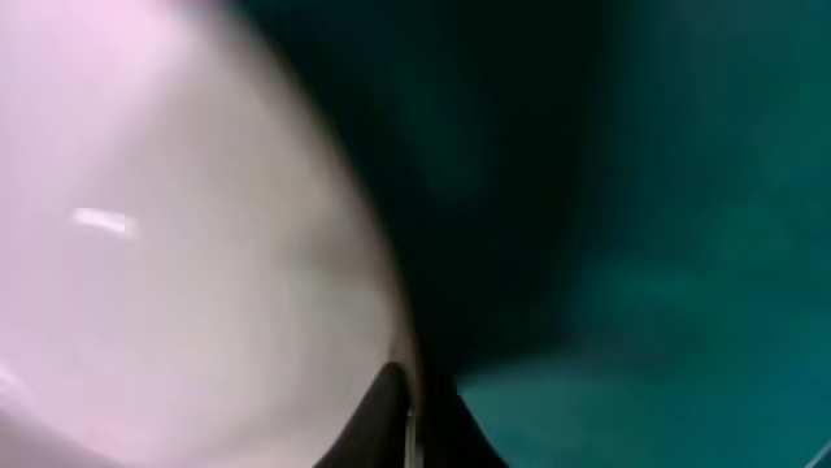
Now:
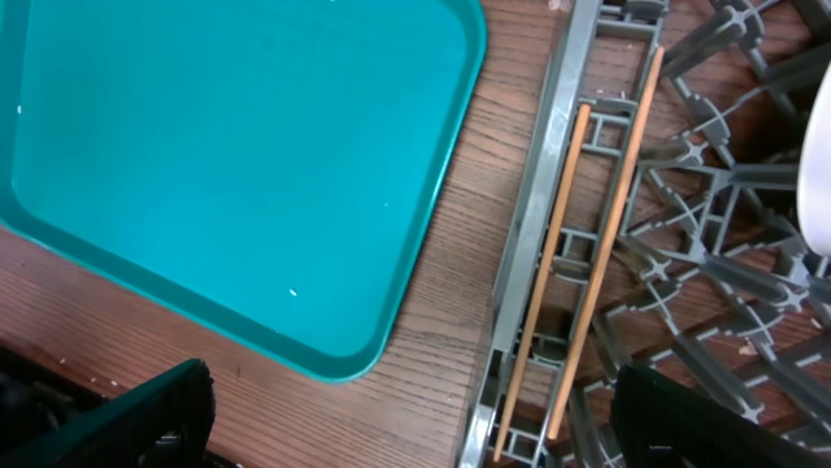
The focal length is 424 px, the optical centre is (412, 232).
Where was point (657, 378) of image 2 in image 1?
on the gripper
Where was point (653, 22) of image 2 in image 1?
out of view
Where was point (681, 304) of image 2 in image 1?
out of view
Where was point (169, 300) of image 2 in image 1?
out of view
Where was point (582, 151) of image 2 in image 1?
out of view
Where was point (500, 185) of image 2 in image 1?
out of view
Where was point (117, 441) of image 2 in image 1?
on the gripper
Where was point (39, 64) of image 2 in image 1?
out of view
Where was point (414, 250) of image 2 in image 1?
out of view
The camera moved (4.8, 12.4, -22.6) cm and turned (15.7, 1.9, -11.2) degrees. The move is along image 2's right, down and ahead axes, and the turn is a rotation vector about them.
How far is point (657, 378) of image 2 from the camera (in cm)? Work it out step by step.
In image 1: it moves with the camera, so can't triangulate
Depth by eye: about 8.3 cm
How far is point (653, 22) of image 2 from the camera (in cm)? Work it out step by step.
In image 1: out of view, so can't triangulate
Depth by eye: about 23.9 cm
